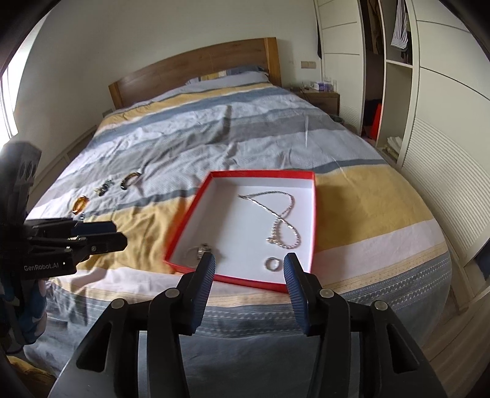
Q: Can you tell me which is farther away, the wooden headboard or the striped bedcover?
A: the wooden headboard
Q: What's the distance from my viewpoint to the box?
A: 321 millimetres
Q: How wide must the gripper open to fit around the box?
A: 215 millimetres
